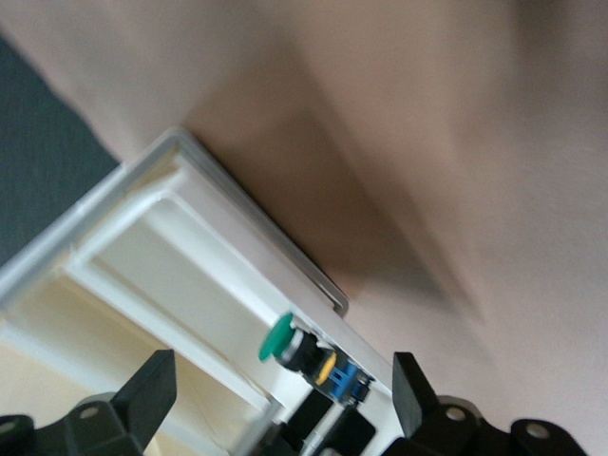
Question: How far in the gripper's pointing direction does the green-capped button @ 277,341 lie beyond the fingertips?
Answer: 3 in

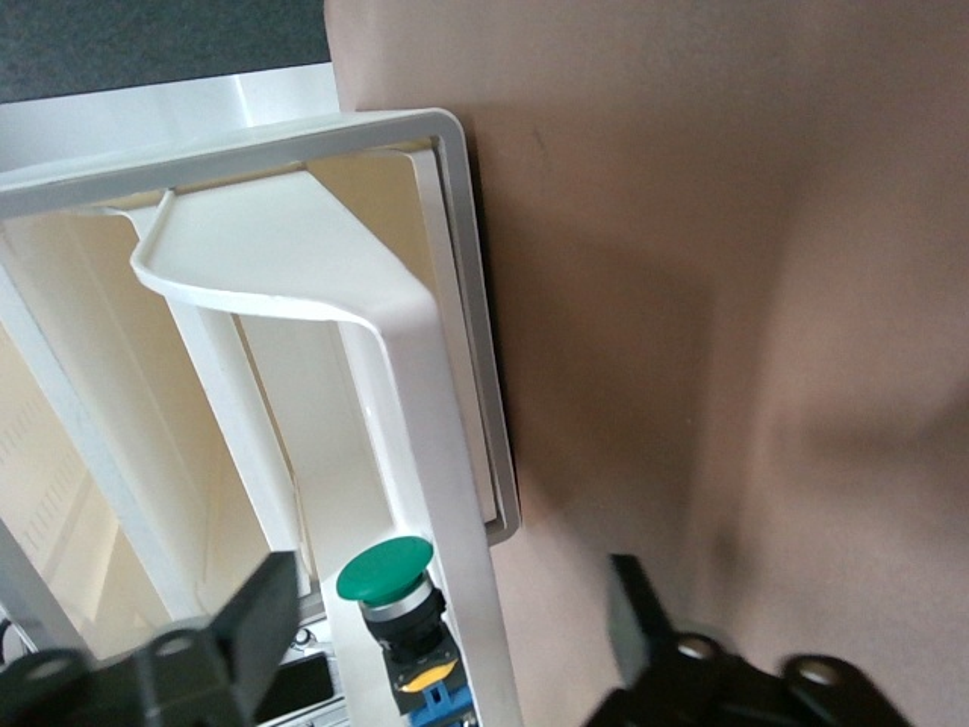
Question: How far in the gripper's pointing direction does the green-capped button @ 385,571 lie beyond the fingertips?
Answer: 2 in

